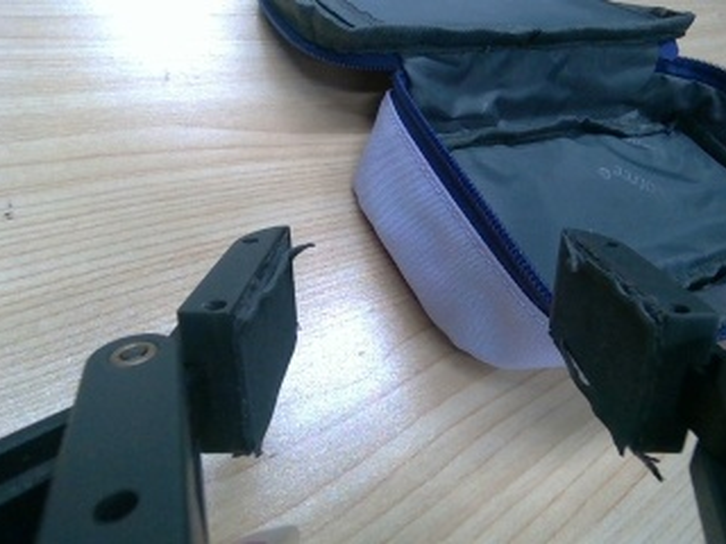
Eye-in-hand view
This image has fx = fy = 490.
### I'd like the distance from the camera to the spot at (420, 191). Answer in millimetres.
152 millimetres

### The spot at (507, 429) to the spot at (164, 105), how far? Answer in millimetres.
166 millimetres

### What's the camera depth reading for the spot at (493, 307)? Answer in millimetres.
137 millimetres

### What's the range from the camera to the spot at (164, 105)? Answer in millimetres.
187 millimetres

